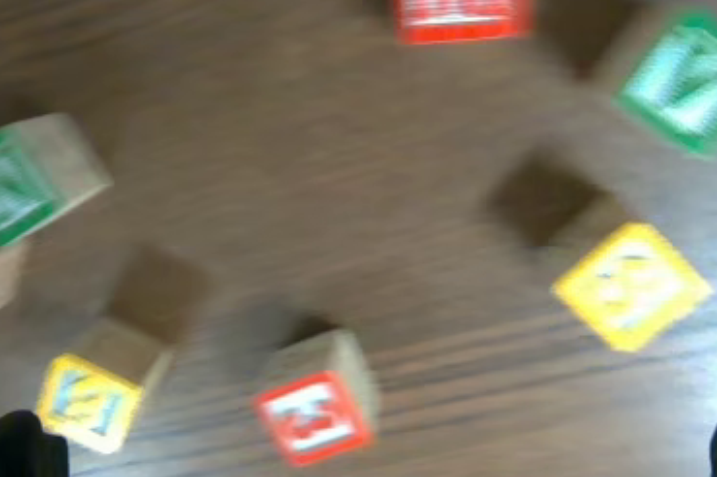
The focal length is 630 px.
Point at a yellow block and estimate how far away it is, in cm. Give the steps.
Position in the image: (630, 289)
Opposite edges: (591, 327), (675, 249)
Apparent size = √((675 - 591)² + (327 - 249)²) = 115 px
Real size ≈ 3.3 cm
Depth = focal length × real size / apparent size = 630 × 3.3 / 115 = 18.1 cm
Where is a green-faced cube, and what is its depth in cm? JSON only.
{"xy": [686, 76], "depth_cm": 16.4}
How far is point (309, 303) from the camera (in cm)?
22.8
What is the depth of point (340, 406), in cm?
20.5
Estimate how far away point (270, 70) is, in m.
0.204
